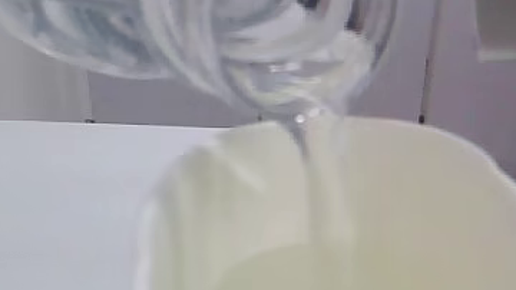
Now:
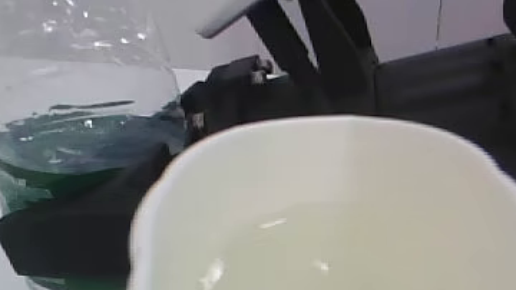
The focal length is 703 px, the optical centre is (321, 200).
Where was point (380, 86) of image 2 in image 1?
moved
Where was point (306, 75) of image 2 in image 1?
moved
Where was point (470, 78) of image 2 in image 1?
moved
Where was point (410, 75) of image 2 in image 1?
moved
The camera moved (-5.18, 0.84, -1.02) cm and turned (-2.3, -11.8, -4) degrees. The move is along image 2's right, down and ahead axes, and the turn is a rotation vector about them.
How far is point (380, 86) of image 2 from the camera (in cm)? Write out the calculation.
Match in image 1: it moved, so can't triangulate
Estimated depth ≈ 22.2 cm
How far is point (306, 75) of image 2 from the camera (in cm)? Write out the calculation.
Match in image 1: it moved, so can't triangulate
Estimated depth ≈ 21.9 cm
